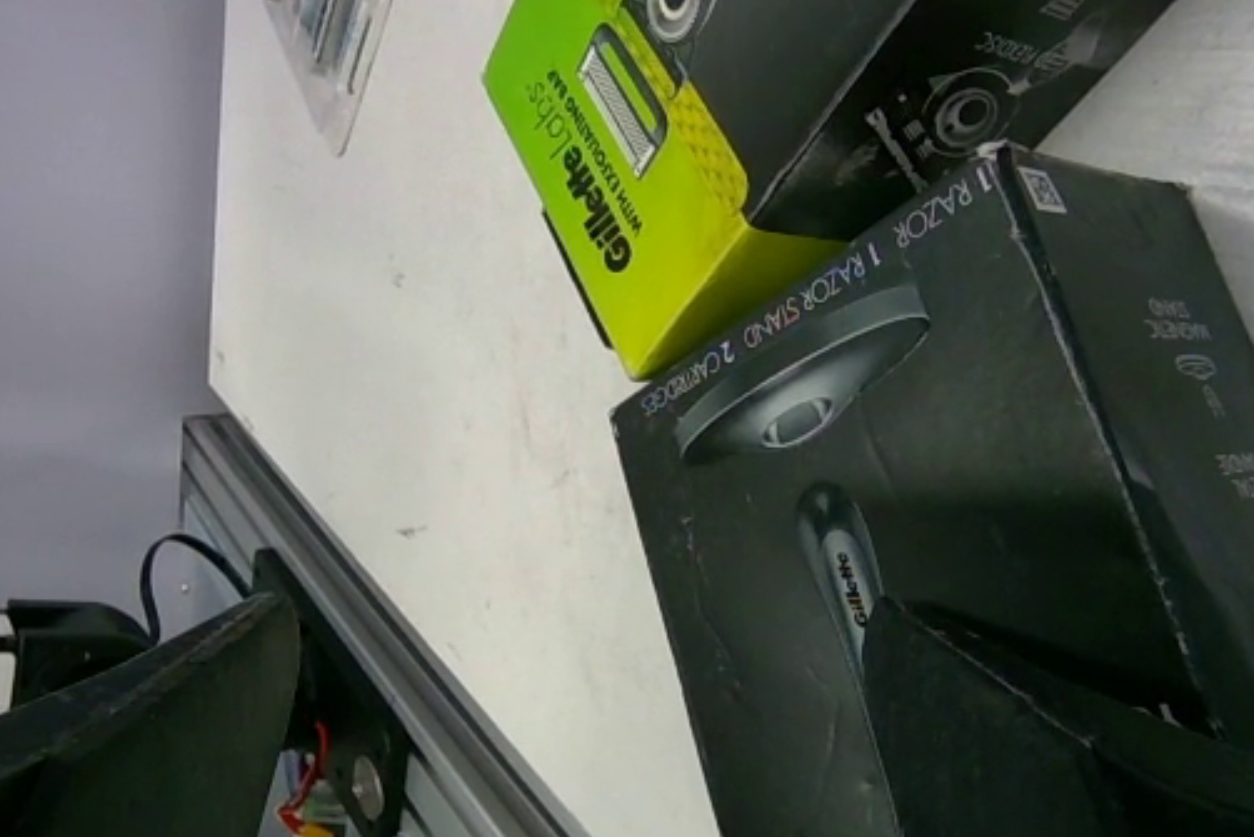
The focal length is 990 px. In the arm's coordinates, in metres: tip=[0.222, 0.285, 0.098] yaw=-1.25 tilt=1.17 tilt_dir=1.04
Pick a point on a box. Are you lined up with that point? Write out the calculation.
Box: pixel (1000, 420)
Where the gripper would land if it went straight down: (761, 574)
Gap right in the image: about 0.046 m
Gap up in the image: about 0.029 m
Image right, in the arm's axes = (cos(yaw), sin(yaw)) = (cos(-1.25), sin(-1.25)) = (0.315, -0.949)
Image up, in the arm's axes = (-sin(yaw), cos(yaw)) = (0.949, 0.315)
Move = gap right * image right + gap up * image up = 0.046 * (0.315, -0.949) + 0.029 * (0.949, 0.315) = (0.042, -0.035) m
Goal = tip + move = (0.222, 0.285) + (0.042, -0.035) = (0.264, 0.250) m
Distance to move = sqrt(0.042^2 + (-0.035)^2) = 0.055 m
Lined up (within 0.02 m)? 0.055 >= 0.02, so no
